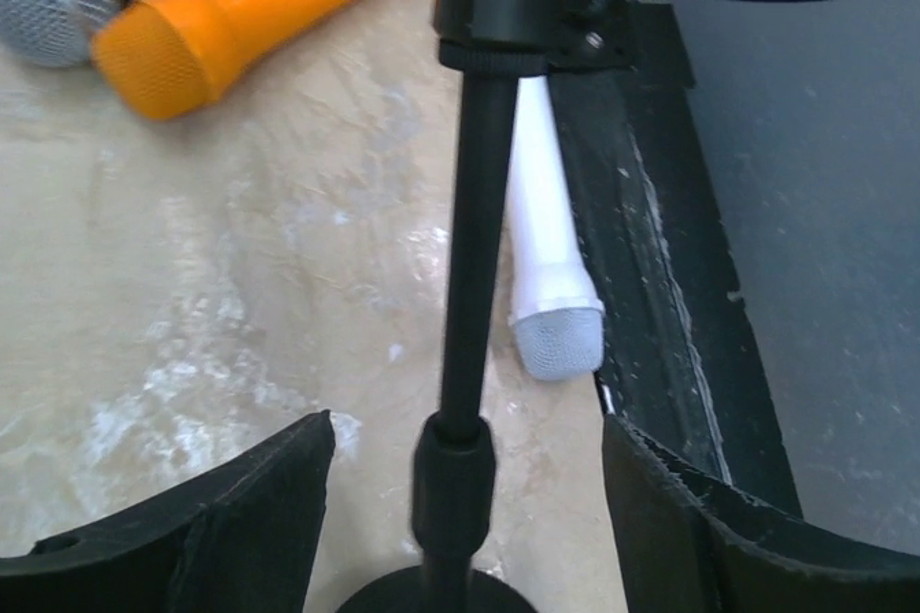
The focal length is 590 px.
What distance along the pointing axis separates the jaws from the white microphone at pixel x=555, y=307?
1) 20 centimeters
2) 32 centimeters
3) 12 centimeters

3

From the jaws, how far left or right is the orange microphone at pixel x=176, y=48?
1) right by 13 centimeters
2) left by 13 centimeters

2

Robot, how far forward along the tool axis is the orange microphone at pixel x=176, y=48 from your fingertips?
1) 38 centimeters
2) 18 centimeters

2

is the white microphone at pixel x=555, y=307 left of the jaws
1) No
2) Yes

1

